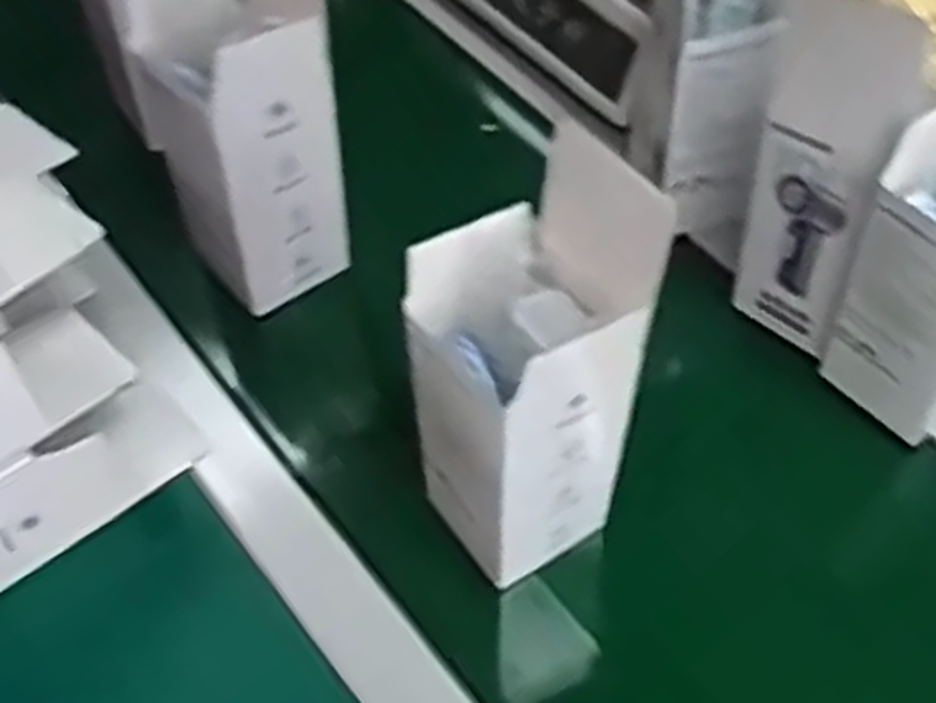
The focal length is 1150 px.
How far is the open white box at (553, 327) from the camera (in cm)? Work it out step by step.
Opposite edges: (590, 132), (486, 577)
Actual size ~ 21.6 cm
Size in the image = sqrt((590 - 486)**2 + (577 - 132)**2) = 457 px
Depth = focal length * actual size / size in the image = 1150 * 21.6 / 457 = 54.4 cm
